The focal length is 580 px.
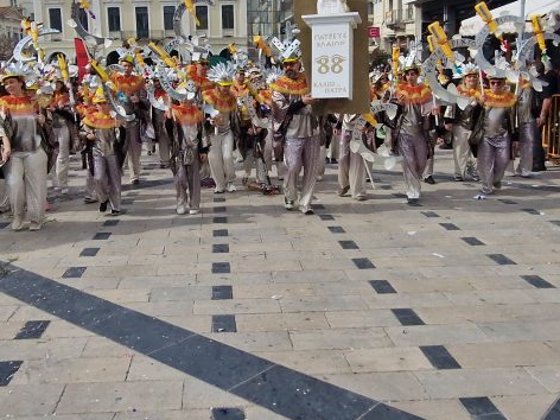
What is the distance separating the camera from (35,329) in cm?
427

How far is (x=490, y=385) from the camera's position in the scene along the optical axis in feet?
11.7

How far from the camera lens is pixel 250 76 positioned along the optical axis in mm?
10927

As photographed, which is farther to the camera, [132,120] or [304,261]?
[132,120]

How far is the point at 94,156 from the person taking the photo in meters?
7.51

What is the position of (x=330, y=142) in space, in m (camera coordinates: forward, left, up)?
(10.28, -0.87, 1.21)

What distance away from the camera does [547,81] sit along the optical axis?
10.2m

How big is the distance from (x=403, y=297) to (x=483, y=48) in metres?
5.01

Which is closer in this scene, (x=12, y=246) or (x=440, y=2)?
(x=12, y=246)

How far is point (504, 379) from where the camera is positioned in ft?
11.9

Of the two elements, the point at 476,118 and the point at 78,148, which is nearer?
the point at 476,118

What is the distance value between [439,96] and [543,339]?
4.84 metres

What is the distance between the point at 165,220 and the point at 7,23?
2156 inches

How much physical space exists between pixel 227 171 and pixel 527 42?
16.5 feet

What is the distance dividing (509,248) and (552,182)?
13.2 feet

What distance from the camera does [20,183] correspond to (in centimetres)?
688

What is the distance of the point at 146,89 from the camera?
9.39m

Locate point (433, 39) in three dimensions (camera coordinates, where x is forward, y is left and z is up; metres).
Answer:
(8.74, -2.31, 2.59)

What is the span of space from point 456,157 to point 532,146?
132cm

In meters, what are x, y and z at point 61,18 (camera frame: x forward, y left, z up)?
(40.53, 16.03, 14.01)

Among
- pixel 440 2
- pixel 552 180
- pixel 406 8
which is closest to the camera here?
pixel 552 180

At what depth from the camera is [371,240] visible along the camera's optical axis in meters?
6.43

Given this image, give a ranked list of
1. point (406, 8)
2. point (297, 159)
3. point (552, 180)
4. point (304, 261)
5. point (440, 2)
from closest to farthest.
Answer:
point (304, 261) < point (297, 159) < point (552, 180) < point (440, 2) < point (406, 8)
